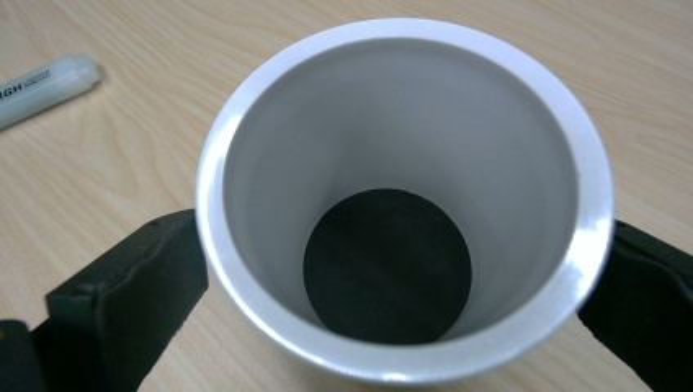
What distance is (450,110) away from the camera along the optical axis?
10.4 cm

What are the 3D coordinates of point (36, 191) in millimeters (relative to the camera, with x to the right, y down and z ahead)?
(-172, -2, 196)

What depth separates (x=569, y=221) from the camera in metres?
0.073

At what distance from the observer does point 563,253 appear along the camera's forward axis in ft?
0.224

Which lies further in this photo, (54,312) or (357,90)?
(357,90)

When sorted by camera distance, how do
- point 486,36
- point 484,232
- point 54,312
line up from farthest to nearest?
point 484,232, point 486,36, point 54,312

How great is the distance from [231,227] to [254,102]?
0.033 metres

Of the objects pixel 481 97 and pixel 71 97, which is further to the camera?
pixel 71 97

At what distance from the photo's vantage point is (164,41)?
9.37 inches

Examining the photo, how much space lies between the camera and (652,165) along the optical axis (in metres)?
0.173

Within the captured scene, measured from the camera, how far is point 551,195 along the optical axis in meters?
0.082

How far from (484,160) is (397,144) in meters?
0.029

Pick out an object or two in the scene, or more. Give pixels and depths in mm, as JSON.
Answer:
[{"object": "cup", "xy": [404, 203], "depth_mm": 142}]

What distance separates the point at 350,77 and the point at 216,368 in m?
0.131

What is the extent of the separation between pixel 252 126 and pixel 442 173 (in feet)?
0.221

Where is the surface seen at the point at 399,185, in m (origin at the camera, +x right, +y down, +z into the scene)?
(0.021, -0.004, 0.140)

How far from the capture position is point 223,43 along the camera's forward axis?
23.3cm

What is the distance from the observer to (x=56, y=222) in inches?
7.34
